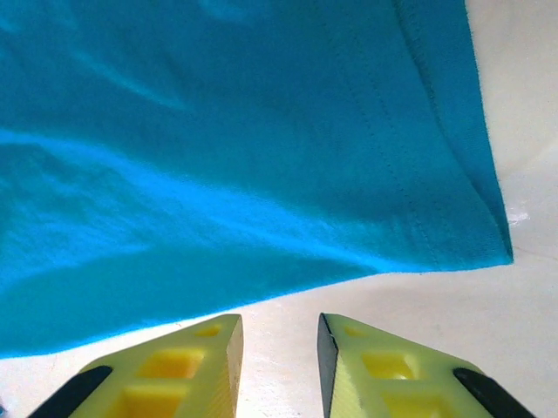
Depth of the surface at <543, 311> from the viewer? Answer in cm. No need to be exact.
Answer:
13 centimetres.
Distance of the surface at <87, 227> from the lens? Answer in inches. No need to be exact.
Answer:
Looks like 6 inches.
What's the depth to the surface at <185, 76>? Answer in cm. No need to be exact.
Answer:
It's about 12 centimetres away.
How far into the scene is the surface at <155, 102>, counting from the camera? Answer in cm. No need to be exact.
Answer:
The depth is 13 centimetres.
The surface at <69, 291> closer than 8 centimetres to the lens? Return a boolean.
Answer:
False
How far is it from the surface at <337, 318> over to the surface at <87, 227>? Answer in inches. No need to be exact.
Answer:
Approximately 5 inches.
